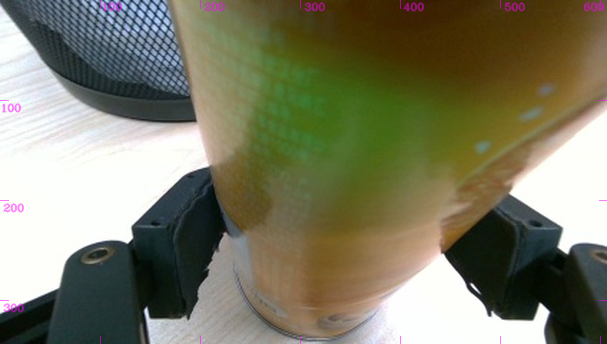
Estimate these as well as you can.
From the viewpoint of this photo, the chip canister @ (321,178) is 0.05 m away.
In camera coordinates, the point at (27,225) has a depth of 0.14 m.
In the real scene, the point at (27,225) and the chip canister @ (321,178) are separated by 0.16 m, point to point.
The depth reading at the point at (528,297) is 0.07 m.
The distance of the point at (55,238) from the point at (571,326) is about 0.18 m.
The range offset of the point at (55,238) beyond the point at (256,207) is 0.08 m.
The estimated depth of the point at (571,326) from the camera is 0.06 m.
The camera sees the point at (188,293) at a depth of 0.07 m.
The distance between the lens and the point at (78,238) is 0.14 m.
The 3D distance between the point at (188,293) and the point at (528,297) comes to 0.08 m.
